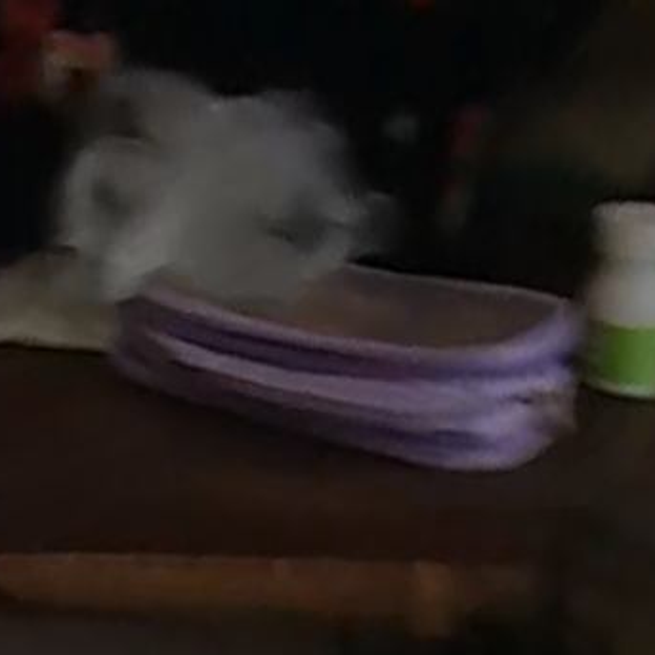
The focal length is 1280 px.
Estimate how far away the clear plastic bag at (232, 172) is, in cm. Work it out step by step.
Edges: (54, 210), (371, 210)
Real span ≈ 16.2 cm
Apparent span = 371 − 54 = 317 px
Depth = focal length × real span / apparent span = 1280 × 16.2 / 317 = 65.4 cm
